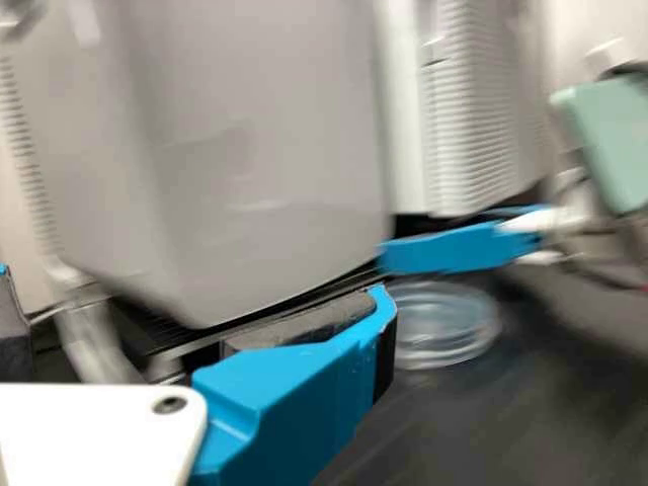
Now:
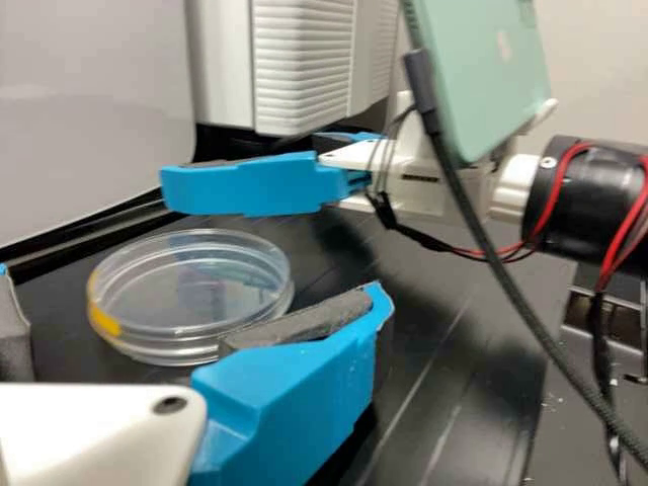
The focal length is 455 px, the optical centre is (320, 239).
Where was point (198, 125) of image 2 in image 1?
[386, 215]
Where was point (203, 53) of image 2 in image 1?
[390, 162]
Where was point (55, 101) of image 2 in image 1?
[307, 205]
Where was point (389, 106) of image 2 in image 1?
[548, 184]
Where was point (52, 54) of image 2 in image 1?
[307, 175]
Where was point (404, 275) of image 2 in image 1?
[585, 317]
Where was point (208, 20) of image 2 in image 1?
[394, 139]
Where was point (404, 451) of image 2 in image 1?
[602, 423]
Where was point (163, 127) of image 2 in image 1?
[367, 217]
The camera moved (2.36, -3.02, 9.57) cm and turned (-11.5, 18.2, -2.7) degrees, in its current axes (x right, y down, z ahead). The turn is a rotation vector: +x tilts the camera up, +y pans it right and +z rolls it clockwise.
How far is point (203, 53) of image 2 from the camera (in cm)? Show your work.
In image 1: (390, 162)
Lens distortion: small
Without the rotation = (390, 162) rotated by (11.5, -18.2, 2.7) degrees = (250, 63)
Shift in x = 250 - 203 = 47 px
Pixels from centre = 250 - 320 = -70 px
Depth = (focal length * move right - pixels from centre * move ahead) / shift = (455 * 2.36 - (-70) * 9.57) / 47 = (1073.8 - (-669.9)) / 47 = 1743.7 / 47 = 37.1 cm
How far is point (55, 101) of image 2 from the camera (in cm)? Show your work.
In image 1: (307, 205)
Lens distortion: small
Without the rotation = (307, 205) rotated by (11.5, -18.2, 2.7) degrees = (156, 100)
Shift in x = 156 - 55 = 101 px
Pixels from centre = 156 - 320 = -164 px
Depth = (focal length * move right - pixels from centre * move ahead) / shift = (455 * 2.36 - (-164) * 9.57) / 101 = (1073.8 - (-1569.48)) / 101 = 2643.28 / 101 = 26.2 cm
